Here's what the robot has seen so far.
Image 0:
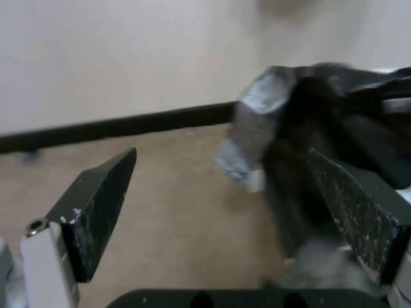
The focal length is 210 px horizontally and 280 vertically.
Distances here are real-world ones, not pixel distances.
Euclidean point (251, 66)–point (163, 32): 0.244m
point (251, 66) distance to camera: 0.584m
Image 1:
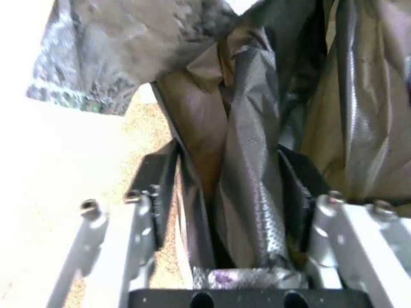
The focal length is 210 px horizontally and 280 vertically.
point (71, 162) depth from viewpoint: 0.298m
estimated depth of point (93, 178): 0.304m
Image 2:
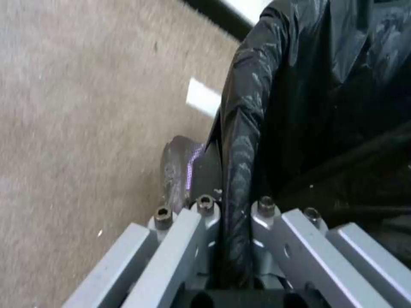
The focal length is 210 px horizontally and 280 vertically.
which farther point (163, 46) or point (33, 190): point (163, 46)
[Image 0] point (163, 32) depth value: 0.511m
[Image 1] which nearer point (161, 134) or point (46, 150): point (46, 150)
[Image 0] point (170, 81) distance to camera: 0.586m
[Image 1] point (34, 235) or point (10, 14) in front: point (34, 235)
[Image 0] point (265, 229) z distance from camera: 0.482m
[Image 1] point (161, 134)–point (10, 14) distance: 0.263m
